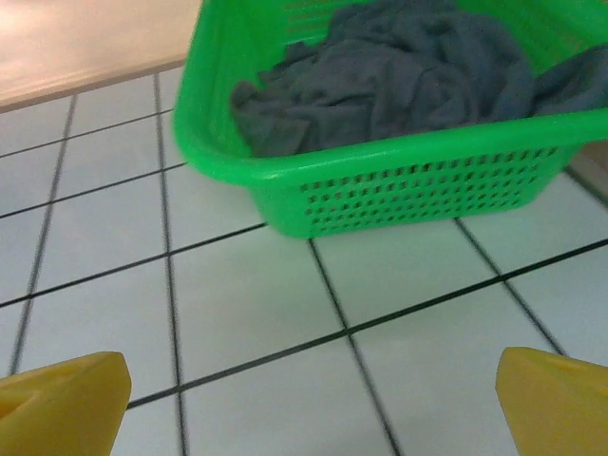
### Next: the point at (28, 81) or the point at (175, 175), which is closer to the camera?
the point at (175, 175)

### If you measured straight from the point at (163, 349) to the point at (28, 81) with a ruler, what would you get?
16.1 inches

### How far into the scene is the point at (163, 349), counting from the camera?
8.8 inches

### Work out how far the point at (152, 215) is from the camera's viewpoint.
11.8 inches

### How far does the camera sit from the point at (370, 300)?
8.9 inches

